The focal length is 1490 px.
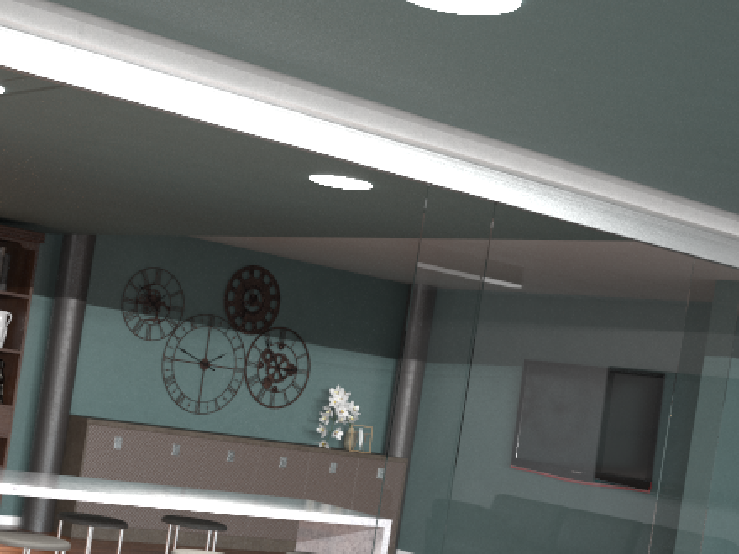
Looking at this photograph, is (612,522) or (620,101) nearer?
(620,101)

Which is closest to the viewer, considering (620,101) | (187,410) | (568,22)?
(568,22)

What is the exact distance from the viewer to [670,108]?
3.80 m

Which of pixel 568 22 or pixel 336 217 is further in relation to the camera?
pixel 336 217

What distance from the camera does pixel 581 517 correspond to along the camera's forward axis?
5.00m

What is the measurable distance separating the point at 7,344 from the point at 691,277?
5577mm

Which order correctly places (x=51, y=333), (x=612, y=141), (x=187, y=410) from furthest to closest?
(x=187, y=410) > (x=51, y=333) > (x=612, y=141)

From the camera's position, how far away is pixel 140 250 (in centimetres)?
1065

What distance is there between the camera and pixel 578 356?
496 cm

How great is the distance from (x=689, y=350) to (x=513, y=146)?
119 cm

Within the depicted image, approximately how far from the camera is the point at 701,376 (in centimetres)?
538

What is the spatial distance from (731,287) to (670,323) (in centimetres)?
34

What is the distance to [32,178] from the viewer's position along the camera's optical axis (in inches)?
280

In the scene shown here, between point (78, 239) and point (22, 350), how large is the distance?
957 millimetres

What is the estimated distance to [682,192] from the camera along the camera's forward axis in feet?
16.3

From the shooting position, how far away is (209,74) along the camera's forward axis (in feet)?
12.7

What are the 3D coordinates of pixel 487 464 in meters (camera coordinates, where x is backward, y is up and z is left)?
(-4.71, -0.59, -0.37)

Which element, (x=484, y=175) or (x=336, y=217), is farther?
(x=336, y=217)

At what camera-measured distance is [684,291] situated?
530 centimetres

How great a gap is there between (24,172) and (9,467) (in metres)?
3.70

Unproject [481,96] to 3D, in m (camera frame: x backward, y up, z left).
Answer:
(-3.95, 0.46, -0.28)

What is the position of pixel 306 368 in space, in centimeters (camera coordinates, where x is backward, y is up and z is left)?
(-1167, -72, 49)

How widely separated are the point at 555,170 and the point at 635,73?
1240 millimetres
